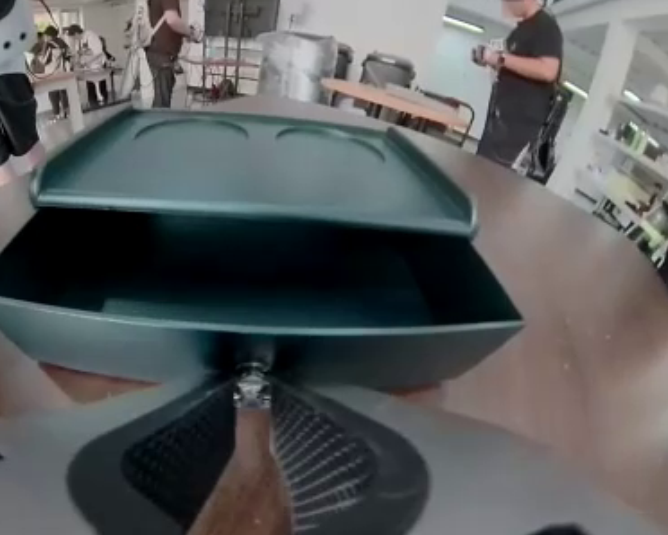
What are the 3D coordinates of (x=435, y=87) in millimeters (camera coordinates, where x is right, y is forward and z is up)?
(2114, 4637, 3315)

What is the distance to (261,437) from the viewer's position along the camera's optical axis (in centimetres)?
11.8

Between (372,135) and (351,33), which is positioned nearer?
(372,135)

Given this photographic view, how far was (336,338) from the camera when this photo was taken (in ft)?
0.354

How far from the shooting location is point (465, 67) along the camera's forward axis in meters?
4.316

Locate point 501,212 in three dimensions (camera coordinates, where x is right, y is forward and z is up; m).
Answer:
(0.254, 0.395, 0.076)

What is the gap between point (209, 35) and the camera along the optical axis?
2917 mm

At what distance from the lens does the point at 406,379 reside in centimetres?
14.6

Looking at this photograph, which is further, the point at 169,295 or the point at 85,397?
the point at 169,295

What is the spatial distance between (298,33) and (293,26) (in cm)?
148.9

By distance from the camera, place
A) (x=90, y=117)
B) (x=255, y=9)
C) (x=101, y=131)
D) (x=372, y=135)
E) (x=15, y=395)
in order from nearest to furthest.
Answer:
(x=15, y=395) < (x=101, y=131) < (x=372, y=135) < (x=90, y=117) < (x=255, y=9)

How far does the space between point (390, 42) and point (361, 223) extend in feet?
13.388

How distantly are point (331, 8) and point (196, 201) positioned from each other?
4285mm

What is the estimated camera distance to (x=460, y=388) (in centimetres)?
16.1

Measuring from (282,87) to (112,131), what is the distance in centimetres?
271.1

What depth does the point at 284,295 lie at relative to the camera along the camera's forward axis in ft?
0.563

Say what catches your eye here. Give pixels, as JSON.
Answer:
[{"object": "small metal knob", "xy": [250, 383]}]

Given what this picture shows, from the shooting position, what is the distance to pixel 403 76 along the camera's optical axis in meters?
2.569
